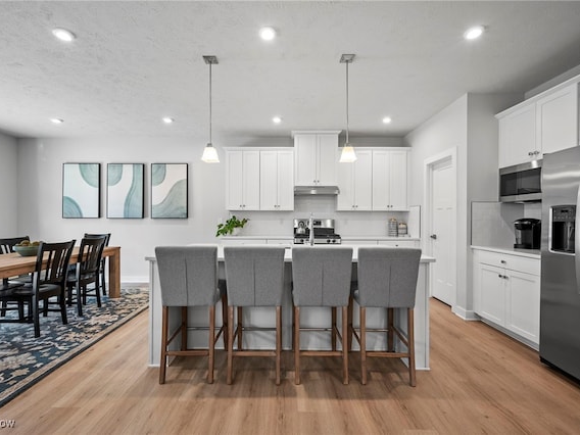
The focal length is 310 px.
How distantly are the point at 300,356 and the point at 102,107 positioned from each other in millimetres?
4104

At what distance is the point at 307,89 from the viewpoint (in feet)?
11.9

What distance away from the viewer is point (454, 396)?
214 centimetres

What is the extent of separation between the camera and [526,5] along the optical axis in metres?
2.19

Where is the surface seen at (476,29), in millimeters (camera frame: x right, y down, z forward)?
(1444, -1463, 2440)

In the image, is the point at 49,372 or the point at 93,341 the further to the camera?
the point at 93,341

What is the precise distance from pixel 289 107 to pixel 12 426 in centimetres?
398

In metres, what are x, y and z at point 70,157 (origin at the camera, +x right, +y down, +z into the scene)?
(-4.11, -1.12, 5.76)

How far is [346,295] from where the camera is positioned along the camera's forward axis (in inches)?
90.1

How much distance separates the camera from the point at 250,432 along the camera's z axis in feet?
5.76

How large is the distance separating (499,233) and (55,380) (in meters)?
4.57

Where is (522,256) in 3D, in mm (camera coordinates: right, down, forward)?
(2140, 363, 2907)

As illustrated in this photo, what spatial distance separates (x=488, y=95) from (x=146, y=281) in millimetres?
5966

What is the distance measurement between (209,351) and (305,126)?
3.80 meters

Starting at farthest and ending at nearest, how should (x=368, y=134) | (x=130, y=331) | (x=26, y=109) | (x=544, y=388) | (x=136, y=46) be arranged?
(x=368, y=134)
(x=26, y=109)
(x=130, y=331)
(x=136, y=46)
(x=544, y=388)

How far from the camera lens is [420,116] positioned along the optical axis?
4.66 meters

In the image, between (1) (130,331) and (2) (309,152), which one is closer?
(1) (130,331)

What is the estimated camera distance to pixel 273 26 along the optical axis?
2389 mm

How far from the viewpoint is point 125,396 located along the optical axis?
6.88 feet

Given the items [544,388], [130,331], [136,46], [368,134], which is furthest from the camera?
[368,134]

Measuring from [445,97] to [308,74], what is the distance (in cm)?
187

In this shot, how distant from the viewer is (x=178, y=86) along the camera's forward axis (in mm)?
3521

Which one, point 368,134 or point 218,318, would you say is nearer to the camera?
point 218,318
